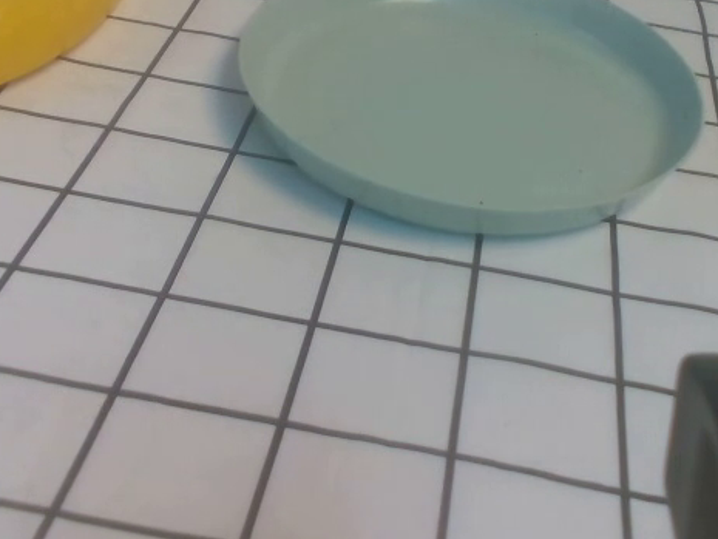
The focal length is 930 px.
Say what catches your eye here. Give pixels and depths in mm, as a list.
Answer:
- blue-green plate (467, 79): 414 mm

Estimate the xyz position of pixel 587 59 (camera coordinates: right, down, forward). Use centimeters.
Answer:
(10.6, -9.7, 43.0)

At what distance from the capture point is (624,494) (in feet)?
0.87

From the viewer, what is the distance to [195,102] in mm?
393

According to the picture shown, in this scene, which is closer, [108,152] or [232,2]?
[108,152]

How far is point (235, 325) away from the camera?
306 mm

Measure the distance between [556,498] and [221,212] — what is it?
159mm

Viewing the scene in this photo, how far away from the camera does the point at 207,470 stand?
0.862 feet

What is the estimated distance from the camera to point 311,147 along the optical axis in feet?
1.12

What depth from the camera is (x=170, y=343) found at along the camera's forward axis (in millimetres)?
298

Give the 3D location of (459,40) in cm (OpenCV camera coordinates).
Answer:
(4.7, -10.7, 43.7)

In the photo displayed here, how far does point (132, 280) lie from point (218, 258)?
0.098 ft

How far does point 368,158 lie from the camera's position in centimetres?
36.9

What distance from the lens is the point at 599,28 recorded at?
0.43 meters

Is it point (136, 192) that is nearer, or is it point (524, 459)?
point (524, 459)

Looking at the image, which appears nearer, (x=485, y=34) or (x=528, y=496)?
(x=528, y=496)

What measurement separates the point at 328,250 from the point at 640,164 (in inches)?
5.34

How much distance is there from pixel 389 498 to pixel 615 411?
7.8cm
